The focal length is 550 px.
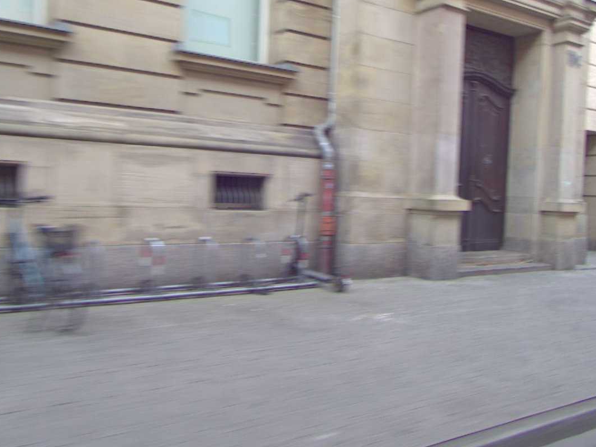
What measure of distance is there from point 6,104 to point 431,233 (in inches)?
247

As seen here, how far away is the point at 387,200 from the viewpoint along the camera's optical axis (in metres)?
8.87

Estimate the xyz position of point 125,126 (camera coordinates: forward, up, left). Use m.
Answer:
(6.78, 1.19, 2.19)

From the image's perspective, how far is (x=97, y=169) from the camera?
6500 mm

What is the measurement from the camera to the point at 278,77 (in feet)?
27.2

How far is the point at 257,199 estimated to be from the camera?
8.08 metres

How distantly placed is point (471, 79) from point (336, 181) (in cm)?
380

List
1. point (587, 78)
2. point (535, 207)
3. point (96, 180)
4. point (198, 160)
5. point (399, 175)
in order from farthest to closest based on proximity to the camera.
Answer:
point (587, 78) → point (535, 207) → point (399, 175) → point (198, 160) → point (96, 180)

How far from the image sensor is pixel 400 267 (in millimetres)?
9084

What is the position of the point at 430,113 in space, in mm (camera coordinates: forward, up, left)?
(8765, 1658, -2058)

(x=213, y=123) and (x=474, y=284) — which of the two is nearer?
(x=213, y=123)

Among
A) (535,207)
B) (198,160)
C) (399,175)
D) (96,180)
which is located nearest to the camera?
(96,180)

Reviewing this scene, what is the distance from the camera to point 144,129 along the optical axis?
6.88m

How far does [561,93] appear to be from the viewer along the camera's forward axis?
35.5 feet

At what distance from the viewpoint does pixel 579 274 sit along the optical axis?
1013 centimetres

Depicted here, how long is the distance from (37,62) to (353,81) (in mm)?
4486

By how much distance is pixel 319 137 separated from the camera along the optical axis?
8509 mm

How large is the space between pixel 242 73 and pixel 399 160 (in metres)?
2.93

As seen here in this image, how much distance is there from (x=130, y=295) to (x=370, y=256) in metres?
3.94

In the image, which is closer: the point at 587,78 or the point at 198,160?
the point at 198,160

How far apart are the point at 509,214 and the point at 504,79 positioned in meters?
2.55

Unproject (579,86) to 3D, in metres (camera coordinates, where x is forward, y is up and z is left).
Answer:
(12.15, 2.80, -5.91)
